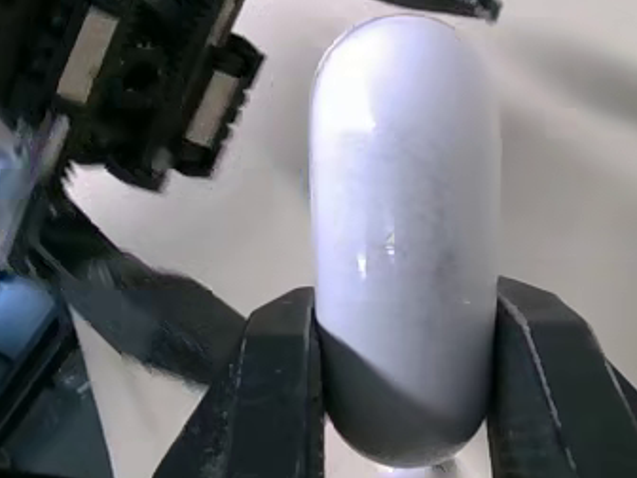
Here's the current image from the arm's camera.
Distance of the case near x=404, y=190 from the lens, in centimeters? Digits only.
8

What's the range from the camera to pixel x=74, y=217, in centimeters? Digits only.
16

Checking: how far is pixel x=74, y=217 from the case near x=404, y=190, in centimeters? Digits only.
10

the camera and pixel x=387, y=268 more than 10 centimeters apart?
no

